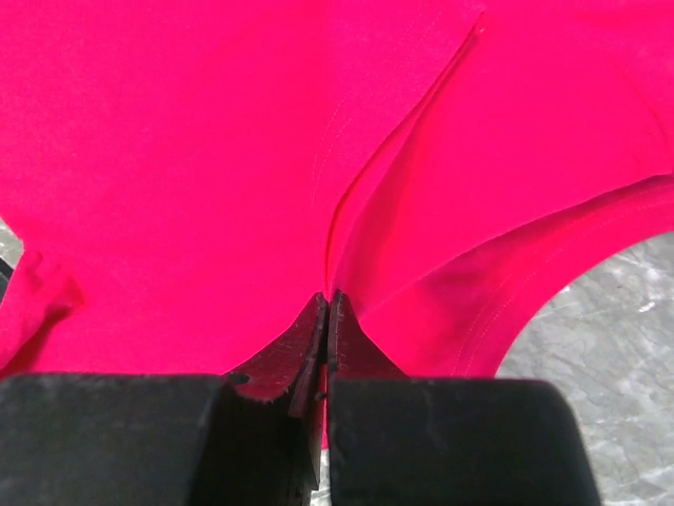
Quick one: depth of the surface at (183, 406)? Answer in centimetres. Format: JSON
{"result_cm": 3}

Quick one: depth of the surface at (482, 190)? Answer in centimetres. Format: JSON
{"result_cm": 21}

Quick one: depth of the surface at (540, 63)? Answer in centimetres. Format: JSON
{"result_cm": 20}

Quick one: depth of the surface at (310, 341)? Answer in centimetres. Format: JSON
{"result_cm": 10}

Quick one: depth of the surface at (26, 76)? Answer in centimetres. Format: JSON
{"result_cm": 23}

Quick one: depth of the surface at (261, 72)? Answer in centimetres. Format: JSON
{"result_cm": 22}

